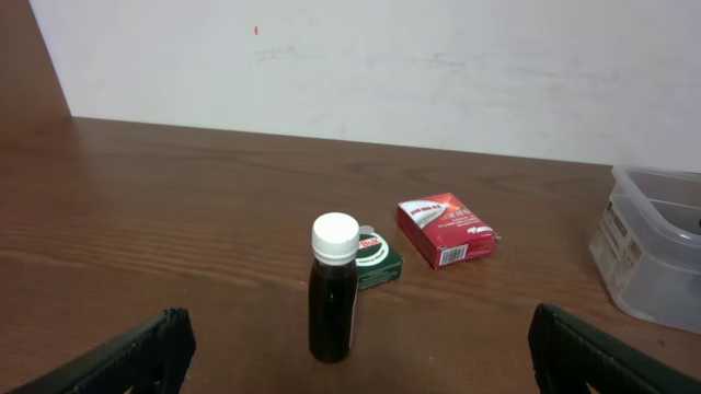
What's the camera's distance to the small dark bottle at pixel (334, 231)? 214 mm.
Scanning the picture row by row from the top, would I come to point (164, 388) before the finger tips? No.
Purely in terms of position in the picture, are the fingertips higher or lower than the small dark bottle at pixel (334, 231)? Lower.
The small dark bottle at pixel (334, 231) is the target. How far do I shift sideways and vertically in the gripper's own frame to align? 10 mm left / 40 mm down.
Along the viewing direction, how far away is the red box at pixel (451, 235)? 351 mm.
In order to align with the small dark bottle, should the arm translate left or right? Left.
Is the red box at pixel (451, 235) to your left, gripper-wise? No.
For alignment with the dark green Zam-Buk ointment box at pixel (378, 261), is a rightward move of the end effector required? Yes.
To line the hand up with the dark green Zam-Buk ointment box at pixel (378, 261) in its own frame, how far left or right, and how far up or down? 24 mm right / 122 mm down.
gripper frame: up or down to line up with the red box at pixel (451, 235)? Down.
